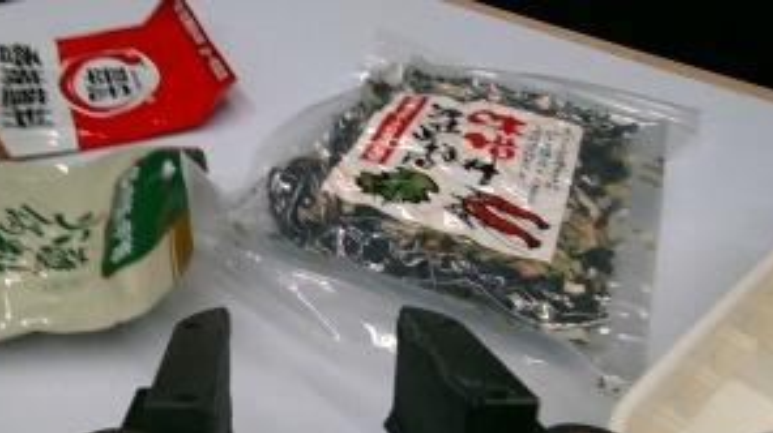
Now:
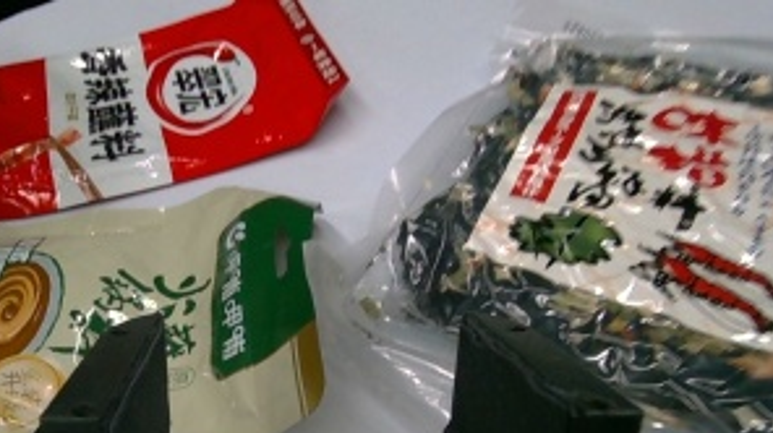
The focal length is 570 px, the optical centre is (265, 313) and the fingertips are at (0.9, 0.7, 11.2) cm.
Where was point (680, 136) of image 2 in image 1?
[486, 128]
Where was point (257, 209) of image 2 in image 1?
[151, 159]
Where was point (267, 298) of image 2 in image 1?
[152, 213]
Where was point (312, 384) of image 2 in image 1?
[182, 255]
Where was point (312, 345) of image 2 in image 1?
[185, 232]
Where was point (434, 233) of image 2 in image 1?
[296, 179]
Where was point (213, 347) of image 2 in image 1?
[103, 257]
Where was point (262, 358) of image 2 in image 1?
[144, 253]
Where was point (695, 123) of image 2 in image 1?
[497, 121]
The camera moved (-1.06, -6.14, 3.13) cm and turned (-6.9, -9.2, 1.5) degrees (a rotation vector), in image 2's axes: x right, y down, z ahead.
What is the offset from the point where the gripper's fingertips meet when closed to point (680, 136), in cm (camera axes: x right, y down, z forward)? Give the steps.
Same point in image 1: (486, 128)
Lens distortion: small
Corrected for the turn = (486, 128) rotated by (6.9, 9.2, -1.5) degrees = (608, 21)
Shift in y = 21 - 136 = -115 px
Pixels from centre = 21 - 313 = -292 px
Depth = (focal length * move down - pixels from centre * move ahead) / shift = (570 * (-6.14) - (-292) * 3.13) / (-115) = (-3499.8 - (-913.96)) / (-115) = -2585.84 / (-115) = 22.5 cm
Right of the camera ~ 16.6 cm
Down from the camera ~ -7.1 cm
From the fingertips = (right, down, depth) - fingertips = (16.6, -7.1, 22.5) - (0.9, 0.7, 11.2) = (15.7, -7.8, 11.3) cm
Between the fingers? no
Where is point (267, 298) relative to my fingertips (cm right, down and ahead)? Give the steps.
Same point in image 1: (152, 213)
Lens distortion: small
Corrected for the turn = (152, 213) rotated by (6.9, 9.2, -1.5) degrees = (240, 145)
Shift in y = 145 - 298 = -153 px
Pixels from centre = 145 - 313 = -168 px
Depth = (focal length * move down - pixels from centre * move ahead) / shift = (570 * (-6.14) - (-168) * 3.13) / (-153) = (-3499.8 - (-525.84)) / (-153) = -2973.96 / (-153) = 19.4 cm
Right of the camera = (x - centre x) * depth / focal length = (267 - 265) * 19.4 / 570 = 0.1 cm
Down from the camera = (y - centre y) * depth / focal length = (298 - 313) * 19.4 / 570 = -0.5 cm
From the fingertips = (right, down, depth) - fingertips = (0.1, -0.5, 19.4) - (0.9, 0.7, 11.2) = (-0.8, -1.2, 8.2) cm
Between the fingers? no
